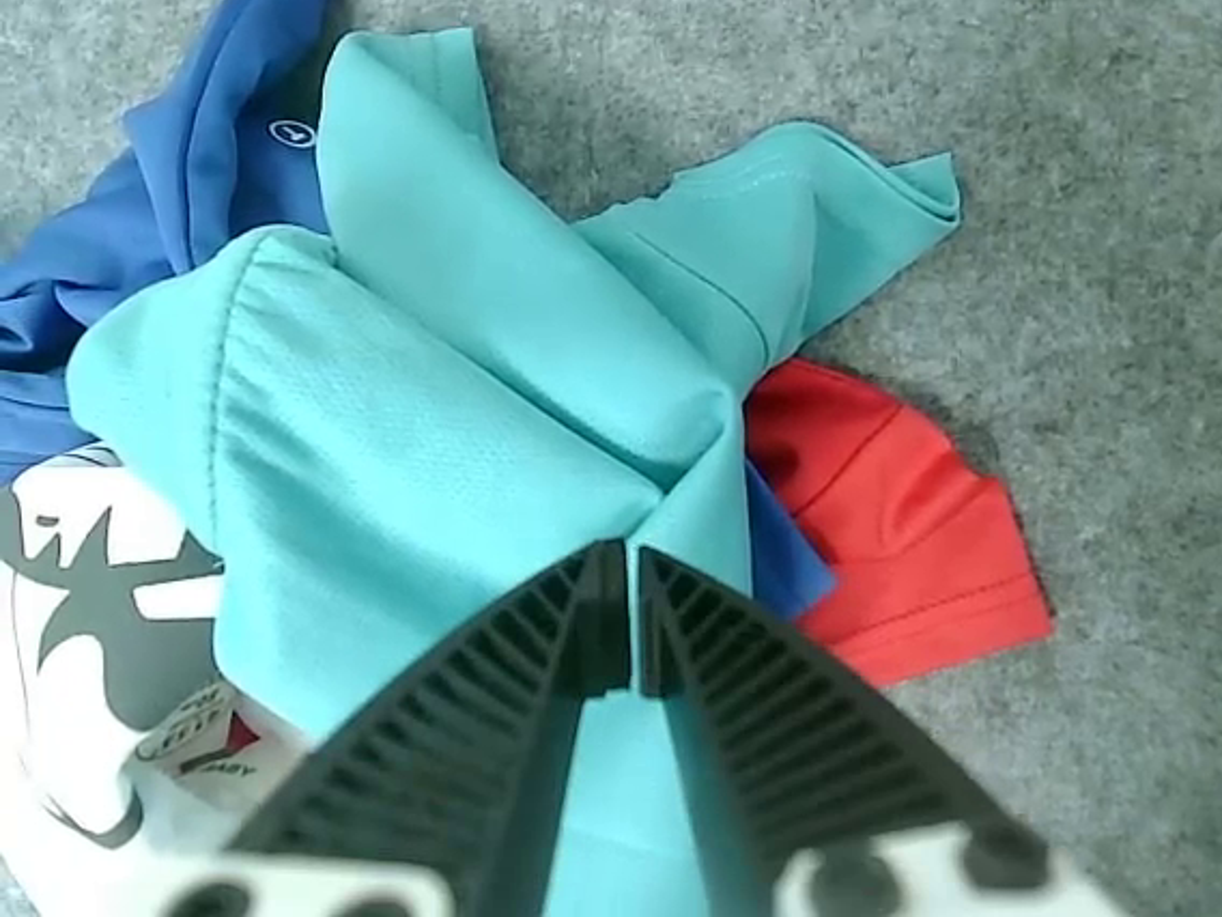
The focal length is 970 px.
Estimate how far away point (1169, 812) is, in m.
0.262
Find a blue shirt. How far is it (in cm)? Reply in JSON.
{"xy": [194, 164], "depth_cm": 23.5}
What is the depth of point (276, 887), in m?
0.072
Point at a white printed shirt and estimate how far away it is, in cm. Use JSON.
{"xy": [97, 640], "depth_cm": 18.2}
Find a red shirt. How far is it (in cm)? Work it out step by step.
Position in the image: (904, 539)
Endpoints: (850, 378), (941, 667)
Span in the image = sqrt((941 - 850)^2 + (667 - 378)^2) = 303 px
Actual span ≈ 8.2 cm
Depth = focal length * actual span / span in the image = 970 * 8.2 / 303 = 26.3 cm
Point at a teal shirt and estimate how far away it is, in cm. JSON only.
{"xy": [429, 401], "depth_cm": 16.9}
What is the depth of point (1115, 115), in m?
0.259
